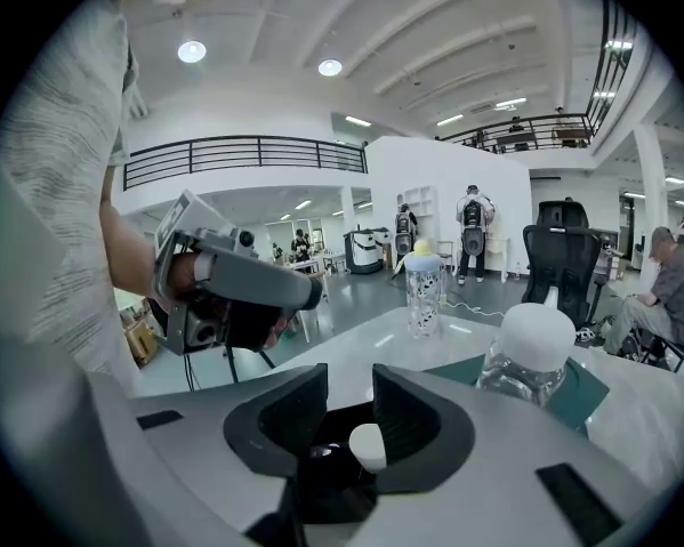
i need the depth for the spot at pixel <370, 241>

The estimated depth of the spot at pixel <370, 241> from the camera is 4.01m.

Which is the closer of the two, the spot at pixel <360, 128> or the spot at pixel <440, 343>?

Out of the spot at pixel <360, 128> and the spot at pixel <440, 343>, closest to the camera is the spot at pixel <440, 343>.

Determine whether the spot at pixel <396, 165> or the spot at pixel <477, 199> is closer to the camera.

Checking the spot at pixel <396, 165> against the spot at pixel <477, 199>, the one with less depth is the spot at pixel <477, 199>.

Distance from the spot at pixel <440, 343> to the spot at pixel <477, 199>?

Measured point to point, the spot at pixel <477, 199> and the spot at pixel <440, 343> are 3.28m apart.

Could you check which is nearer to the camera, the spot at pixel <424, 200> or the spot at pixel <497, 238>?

Looking at the spot at pixel <424, 200> and the spot at pixel <497, 238>, the camera sits closer to the spot at pixel <497, 238>.

